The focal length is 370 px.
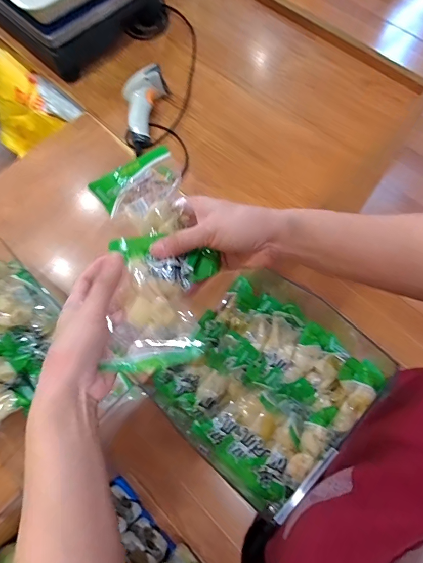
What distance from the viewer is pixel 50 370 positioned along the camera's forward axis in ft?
0.890

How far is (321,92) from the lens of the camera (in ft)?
2.393

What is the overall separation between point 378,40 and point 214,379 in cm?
221.2

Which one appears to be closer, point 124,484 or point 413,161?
point 124,484

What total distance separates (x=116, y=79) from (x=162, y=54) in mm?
114

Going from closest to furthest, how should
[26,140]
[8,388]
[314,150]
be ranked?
[8,388], [314,150], [26,140]

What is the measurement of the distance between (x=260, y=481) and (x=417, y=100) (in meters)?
0.737

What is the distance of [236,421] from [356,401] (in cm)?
14.4

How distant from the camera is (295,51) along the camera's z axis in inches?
30.58

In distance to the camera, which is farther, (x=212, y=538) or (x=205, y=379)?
(x=212, y=538)

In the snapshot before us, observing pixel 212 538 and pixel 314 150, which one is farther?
pixel 212 538

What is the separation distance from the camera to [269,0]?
83.5 centimetres

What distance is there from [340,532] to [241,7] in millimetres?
998

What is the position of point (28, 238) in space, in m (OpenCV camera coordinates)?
(-0.337, -0.079, 0.672)

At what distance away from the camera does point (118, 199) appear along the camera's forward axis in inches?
13.50

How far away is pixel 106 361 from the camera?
1.001 ft

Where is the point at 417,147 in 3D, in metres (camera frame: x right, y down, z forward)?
(0.874, -0.569, 1.555)

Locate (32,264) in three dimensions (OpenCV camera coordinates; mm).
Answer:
(-326, -32, 665)

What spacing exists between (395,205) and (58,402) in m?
1.545

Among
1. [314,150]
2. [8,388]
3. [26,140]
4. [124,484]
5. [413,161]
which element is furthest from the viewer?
[413,161]

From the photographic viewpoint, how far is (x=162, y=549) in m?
1.005

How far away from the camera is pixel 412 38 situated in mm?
1854

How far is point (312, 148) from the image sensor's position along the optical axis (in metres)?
0.694
